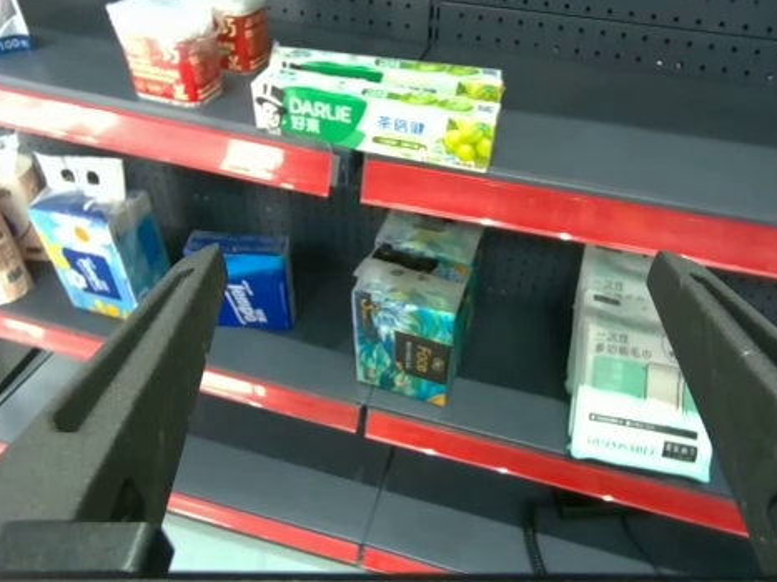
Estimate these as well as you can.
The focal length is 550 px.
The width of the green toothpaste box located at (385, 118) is 6cm.
